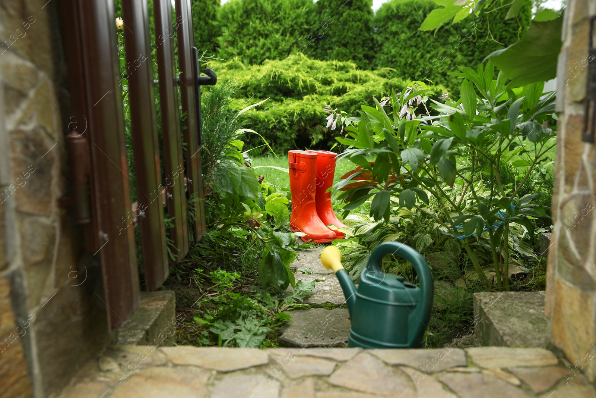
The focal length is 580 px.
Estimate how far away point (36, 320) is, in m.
1.557
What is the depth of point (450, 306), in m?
2.422
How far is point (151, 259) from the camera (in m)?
1.995
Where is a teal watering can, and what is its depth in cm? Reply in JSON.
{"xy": [385, 299], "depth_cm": 195.1}
